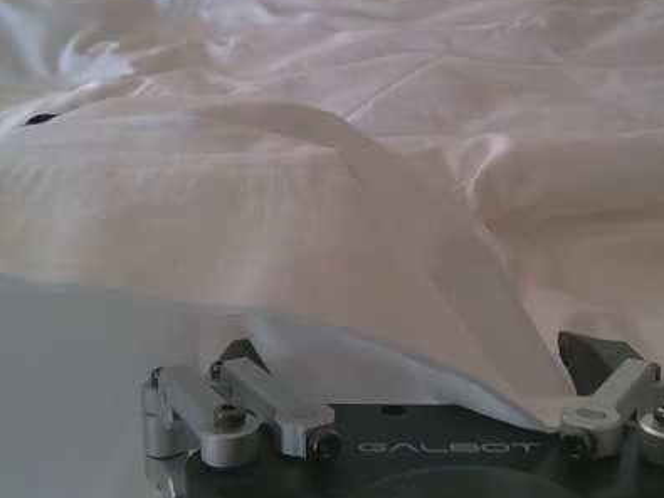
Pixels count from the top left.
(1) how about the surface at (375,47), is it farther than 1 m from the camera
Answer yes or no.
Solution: No
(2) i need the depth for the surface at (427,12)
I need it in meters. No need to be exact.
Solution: About 0.88 m
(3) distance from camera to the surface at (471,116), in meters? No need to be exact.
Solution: About 0.68 m
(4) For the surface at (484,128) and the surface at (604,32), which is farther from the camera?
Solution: The surface at (604,32)
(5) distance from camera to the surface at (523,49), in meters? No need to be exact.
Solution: About 0.82 m
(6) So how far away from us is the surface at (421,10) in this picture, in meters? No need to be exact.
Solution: About 0.87 m
